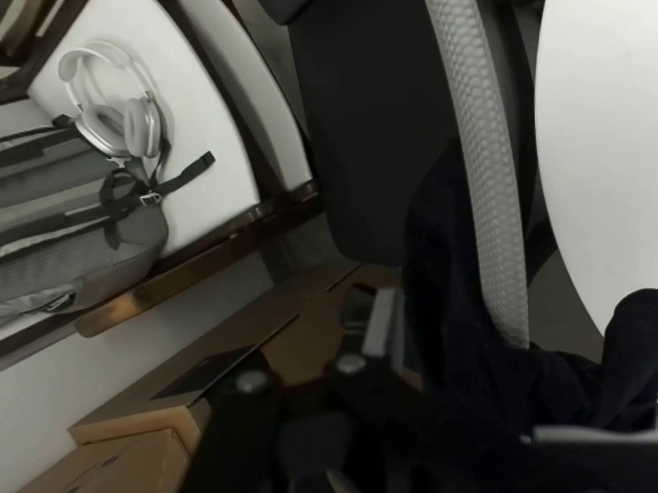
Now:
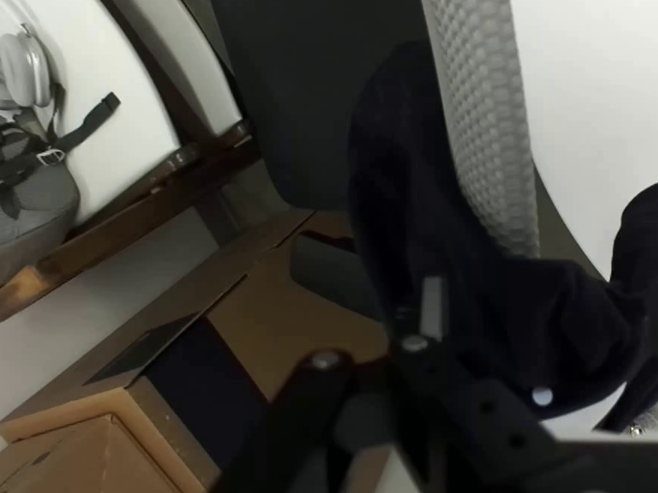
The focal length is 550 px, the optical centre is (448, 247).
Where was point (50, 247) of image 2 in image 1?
[140, 276]
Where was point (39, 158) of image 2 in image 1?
[141, 199]
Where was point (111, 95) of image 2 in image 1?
[208, 153]
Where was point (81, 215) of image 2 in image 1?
[166, 250]
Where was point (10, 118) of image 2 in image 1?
[122, 163]
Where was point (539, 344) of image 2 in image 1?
[527, 402]
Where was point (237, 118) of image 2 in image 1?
[308, 177]
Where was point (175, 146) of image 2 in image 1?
[256, 201]
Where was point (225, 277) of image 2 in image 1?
[279, 315]
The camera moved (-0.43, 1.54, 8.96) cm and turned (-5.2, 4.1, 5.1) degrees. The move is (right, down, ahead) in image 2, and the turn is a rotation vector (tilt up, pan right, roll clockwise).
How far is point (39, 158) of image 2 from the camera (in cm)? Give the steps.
In image 1: (141, 199)
Lens distortion: small
Corrected for the turn = (141, 199) rotated by (5.2, -4.1, -5.1) degrees = (78, 176)
Shift in x = 78 - 39 = 39 px
Pixels from centre = 78 - 448 = -370 px
Depth = (focal length · move right - pixels from centre · move ahead) / shift = (550 · (-0.43) - (-370) · 8.96) / 39 = (-236.5 - (-3315.2)) / 39 = 3078.7 / 39 = 78.9 cm
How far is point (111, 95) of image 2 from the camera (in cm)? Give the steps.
In image 1: (208, 153)
Lens distortion: small
Corrected for the turn = (208, 153) rotated by (5.2, -4.1, -5.1) degrees = (144, 121)
Shift in x = 144 - 111 = 33 px
Pixels from centre = 144 - 448 = -304 px
Depth = (focal length · move right - pixels from centre · move ahead) / shift = (550 · (-0.43) - (-304) · 8.96) / 33 = (-236.5 - (-2723.84)) / 33 = 2487.34 / 33 = 75.4 cm
